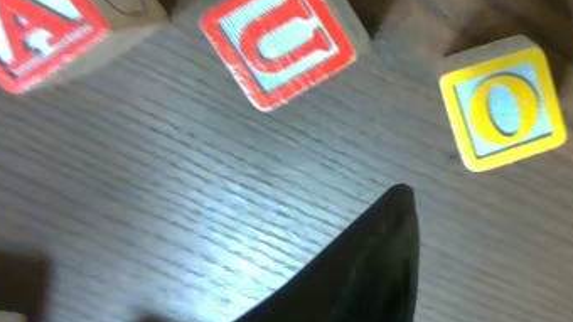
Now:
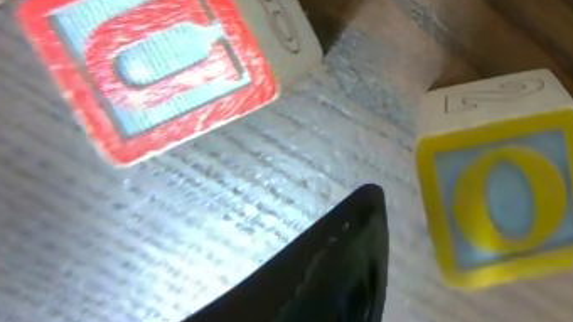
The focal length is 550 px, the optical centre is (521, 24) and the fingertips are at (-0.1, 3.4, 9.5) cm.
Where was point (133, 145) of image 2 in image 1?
[269, 97]
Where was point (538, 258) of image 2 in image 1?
[525, 147]
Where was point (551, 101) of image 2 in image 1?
[522, 46]
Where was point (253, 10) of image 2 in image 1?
[334, 9]
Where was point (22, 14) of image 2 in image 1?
[200, 23]
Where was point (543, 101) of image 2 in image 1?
[517, 47]
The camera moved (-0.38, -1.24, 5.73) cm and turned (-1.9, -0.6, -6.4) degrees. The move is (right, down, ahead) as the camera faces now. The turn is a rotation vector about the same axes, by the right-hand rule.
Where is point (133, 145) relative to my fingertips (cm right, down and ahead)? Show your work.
Same point in image 1: (269, 97)
Lens distortion: small
With the camera's turn undone = (269, 97) rotated by (1.9, 0.6, 6.4) degrees = (271, 50)
Shift in x = 271 - 133 = 138 px
Pixels from centre = 271 - 521 = -250 px
Depth = (focal length × move right - pixels from centre × move ahead) / shift = (550 × (-0.38) - (-250) × 5.73) / 138 = (-209 - (-1432.5)) / 138 = 1223.5 / 138 = 8.9 cm
Right of the camera = (x - centre x) × depth / focal length = (133 - 521) × 8.9 / 550 = -6.3 cm
Down from the camera = (y - centre y) × depth / focal length = (145 - 24) × 8.9 / 550 = 2.0 cm
Offset = (right, down, depth) - fingertips = (-6.3, 2.0, 8.9) - (-0.1, 3.4, 9.5) = (-6.2, -1.4, -0.6) cm
Between the fingers? no
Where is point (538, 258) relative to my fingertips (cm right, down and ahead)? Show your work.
Same point in image 1: (525, 147)
Lens distortion: small
With the camera's turn undone = (525, 147) rotated by (1.9, 0.6, 6.4) degrees = (518, 128)
Shift in y = 128 - 258 = -130 px
Pixels from centre = 128 - 24 = 104 px
Depth = (focal length × move down - pixels from centre × move ahead) / shift = (550 × (-1.24) - 104 × 5.73) / (-130) = (-682 - 595.92) / (-130) = -1277.92 / (-130) = 9.8 cm
Right of the camera = (x - centre x) × depth / focal length = (538 - 521) × 9.8 / 550 = 0.3 cm
Down from the camera = (y - centre y) × depth / focal length = (258 - 24) × 9.8 / 550 = 4.2 cm
Offset = (right, down, depth) - fingertips = (0.3, 4.2, 9.8) - (-0.1, 3.4, 9.5) = (0.4, 0.8, 0.3) cm
Between the fingers? yes
